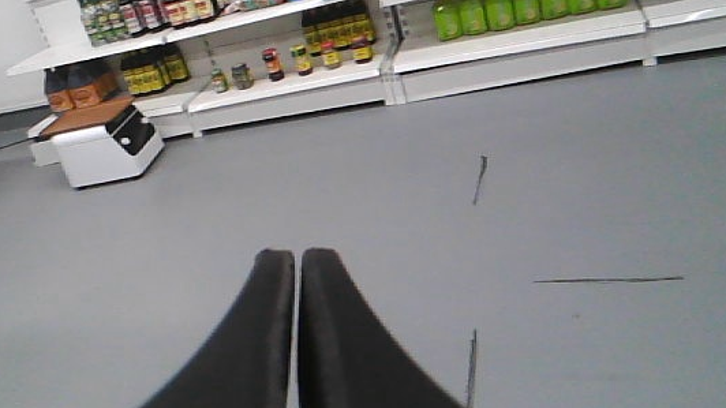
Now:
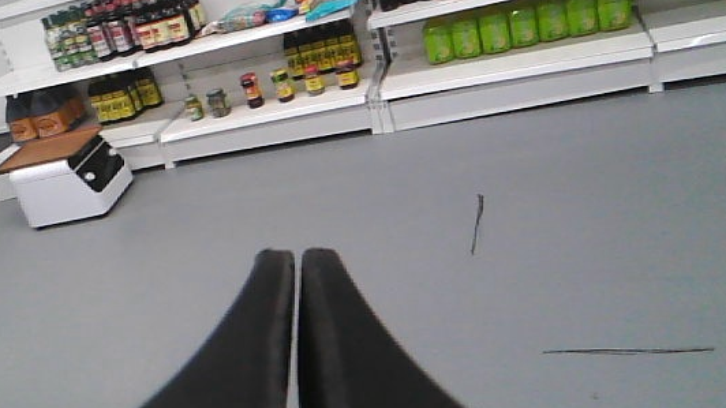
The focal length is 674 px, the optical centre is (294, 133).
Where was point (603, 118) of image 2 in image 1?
[599, 88]
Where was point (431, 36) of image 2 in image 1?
[440, 14]
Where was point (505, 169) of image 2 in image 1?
[507, 135]
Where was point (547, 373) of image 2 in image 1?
[536, 299]
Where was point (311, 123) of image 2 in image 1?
[329, 94]
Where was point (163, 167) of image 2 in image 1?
[191, 135]
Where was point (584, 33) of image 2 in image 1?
[584, 11]
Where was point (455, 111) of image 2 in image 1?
[462, 83]
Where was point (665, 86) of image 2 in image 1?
[658, 60]
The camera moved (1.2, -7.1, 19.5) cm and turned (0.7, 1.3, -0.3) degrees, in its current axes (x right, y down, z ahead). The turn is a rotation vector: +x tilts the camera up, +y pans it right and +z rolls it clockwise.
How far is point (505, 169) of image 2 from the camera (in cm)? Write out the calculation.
In image 1: (507, 135)
Lens distortion: small
Corrected for the turn = (507, 135) rotated by (-0.7, -1.3, 0.3) degrees = (490, 144)
Shift in y = 144 - 169 = -25 px
Pixels from centre = 144 - 133 = 11 px
Depth = (focal length × move down - pixels from centre × move ahead) / shift = (674 × (-7.1) - 11 × 19.5) / (-25) = (-4785.4 - 214.5) / (-25) = -4999.9 / (-25) = 200.0 cm
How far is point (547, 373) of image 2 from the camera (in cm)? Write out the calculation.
In image 1: (536, 299)
Lens distortion: small
Corrected for the turn = (536, 299) rotated by (-0.7, -1.3, 0.3) degrees = (519, 308)
Shift in y = 308 - 373 = -65 px
Pixels from centre = 308 - 133 = 175 px
Depth = (focal length × move down - pixels from centre × move ahead) / shift = (674 × (-7.1) - 175 × 19.5) / (-65) = (-4785.4 - 3412.5) / (-65) = -8197.9 / (-65) = 126.1 cm
